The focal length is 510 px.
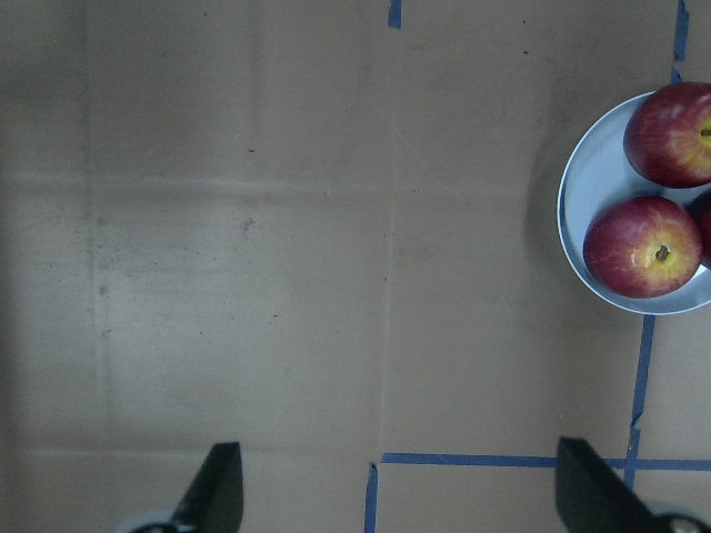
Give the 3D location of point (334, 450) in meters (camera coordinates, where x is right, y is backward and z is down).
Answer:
(-0.025, -0.464, 0.169)

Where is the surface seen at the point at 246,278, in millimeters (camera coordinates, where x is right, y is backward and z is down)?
(-100, -441, 13)

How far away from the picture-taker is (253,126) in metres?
0.424

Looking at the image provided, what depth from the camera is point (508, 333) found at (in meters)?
0.452

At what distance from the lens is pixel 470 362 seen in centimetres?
45.5

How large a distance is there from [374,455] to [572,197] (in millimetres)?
285

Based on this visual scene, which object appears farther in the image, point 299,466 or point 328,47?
point 299,466

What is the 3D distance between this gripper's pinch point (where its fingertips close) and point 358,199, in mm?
297

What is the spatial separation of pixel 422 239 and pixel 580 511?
12.63 inches

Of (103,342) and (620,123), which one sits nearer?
(620,123)

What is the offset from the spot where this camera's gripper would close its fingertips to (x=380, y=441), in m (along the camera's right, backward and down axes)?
(0.006, -0.303, 0.101)

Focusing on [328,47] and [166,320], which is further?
[166,320]

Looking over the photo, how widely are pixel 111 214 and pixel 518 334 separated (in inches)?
14.32

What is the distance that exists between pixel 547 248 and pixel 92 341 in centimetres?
40.2

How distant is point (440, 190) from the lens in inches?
17.07

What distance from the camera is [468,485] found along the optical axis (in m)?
0.470

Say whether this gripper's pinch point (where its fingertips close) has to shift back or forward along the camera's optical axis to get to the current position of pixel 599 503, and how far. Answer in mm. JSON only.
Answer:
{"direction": "back", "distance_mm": 41}

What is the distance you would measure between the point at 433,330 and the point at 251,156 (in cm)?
21.5

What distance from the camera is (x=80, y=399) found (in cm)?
45.4

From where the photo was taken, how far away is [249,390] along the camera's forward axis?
455 millimetres

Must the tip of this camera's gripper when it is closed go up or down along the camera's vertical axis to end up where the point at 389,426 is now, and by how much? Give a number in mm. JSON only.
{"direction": "down", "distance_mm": 87}

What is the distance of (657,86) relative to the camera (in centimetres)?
42.5

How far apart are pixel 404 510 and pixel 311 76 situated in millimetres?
393

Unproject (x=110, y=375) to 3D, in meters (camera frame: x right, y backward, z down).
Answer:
(-0.221, -0.451, 0.099)

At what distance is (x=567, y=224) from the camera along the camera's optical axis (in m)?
0.432
